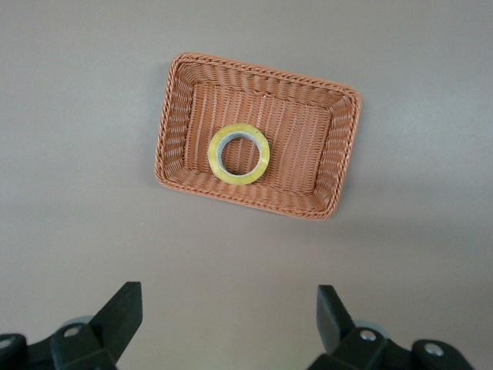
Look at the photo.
The brown basket at (305, 115) appears at a camera distance of 23.0 inches.
For the brown basket at (305, 115), the width is 9.7 inches.
The tape at (233, 131) is roughly 4.5 inches across.
The range from the camera to the tape at (233, 131) is 21.8 inches.
